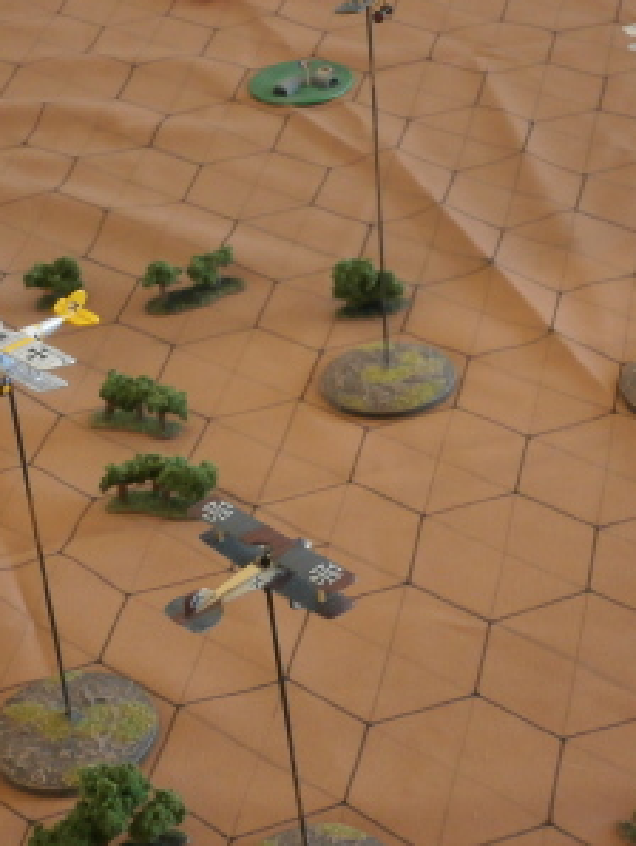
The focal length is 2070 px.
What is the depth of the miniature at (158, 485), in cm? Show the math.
Opposite edges: (101, 478), (214, 491)
Real size ≈ 4.9 cm
Size in pixels = √((214 − 101)² + (491 − 478)²) = 114 px
Depth = focal length × real size ÷ size in pixels = 2070 × 4.9 ÷ 114 = 89.0 cm
